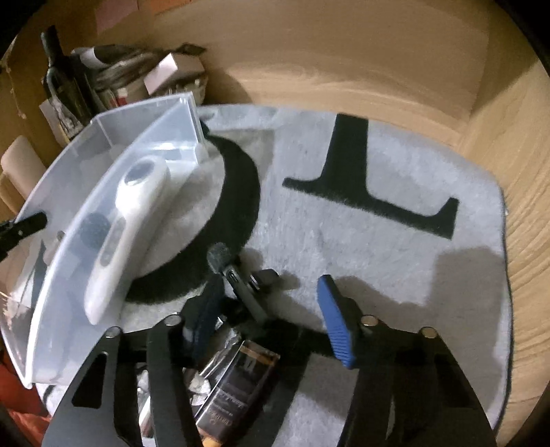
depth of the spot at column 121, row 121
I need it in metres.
0.184
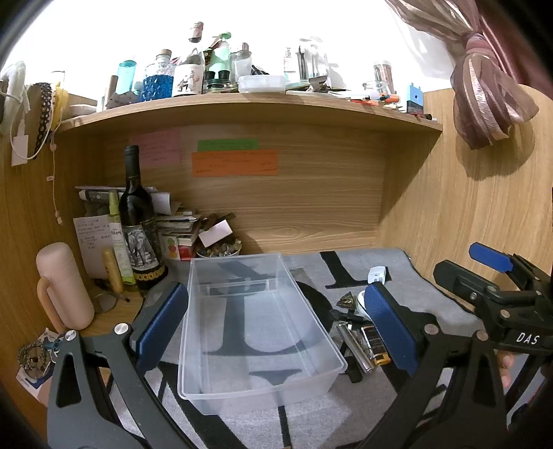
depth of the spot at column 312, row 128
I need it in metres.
0.489
